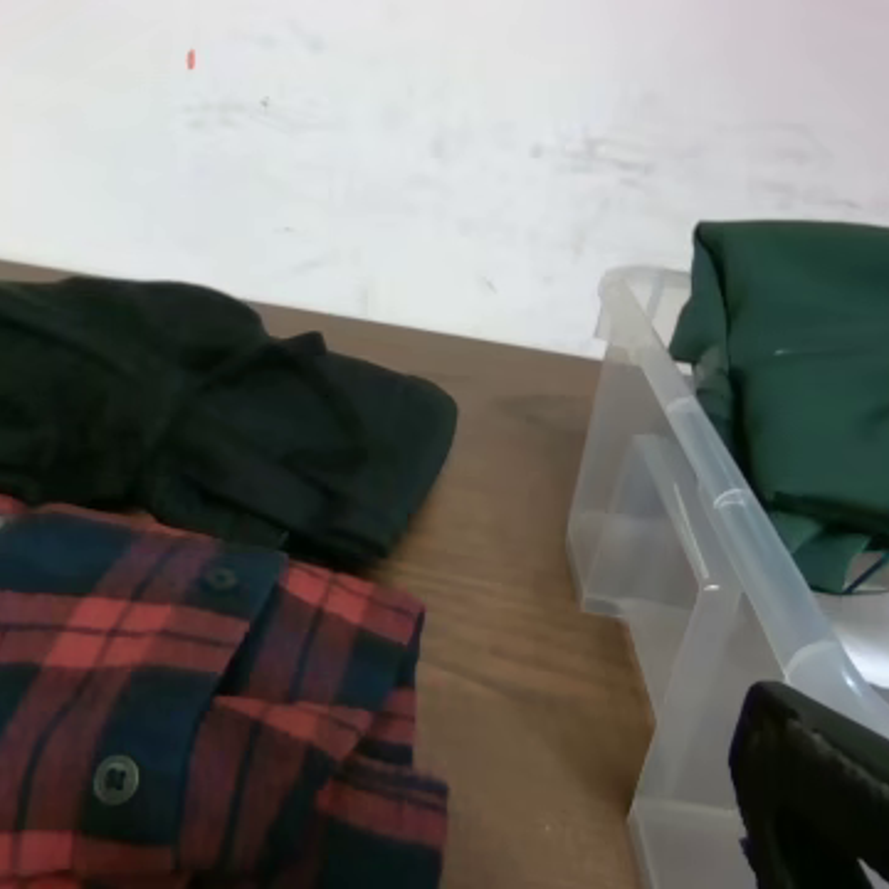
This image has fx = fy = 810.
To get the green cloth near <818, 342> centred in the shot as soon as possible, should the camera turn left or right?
Right
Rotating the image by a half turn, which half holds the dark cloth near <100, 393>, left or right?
Right
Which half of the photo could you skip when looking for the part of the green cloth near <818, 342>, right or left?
Left
